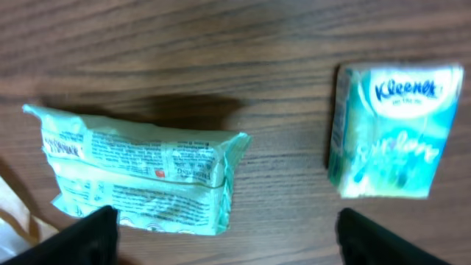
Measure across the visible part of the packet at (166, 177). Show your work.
True size ≈ 11.2 cm
Edge pixels: (47, 162), (232, 186)
Size in pixels = sqrt((232 - 47)^2 + (186 - 162)^2) = 187 px
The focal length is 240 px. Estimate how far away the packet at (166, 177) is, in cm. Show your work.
Depth = focal length * true size / size in pixels = 240 * 11.2 / 187 = 14.4 cm
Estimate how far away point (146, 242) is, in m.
0.196
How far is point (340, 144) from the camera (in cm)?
13.2
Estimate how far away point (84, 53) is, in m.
0.135
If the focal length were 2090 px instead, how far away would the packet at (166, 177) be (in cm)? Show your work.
Depth = focal length * true size / size in pixels = 2090 * 11.2 / 187 = 125.2 cm
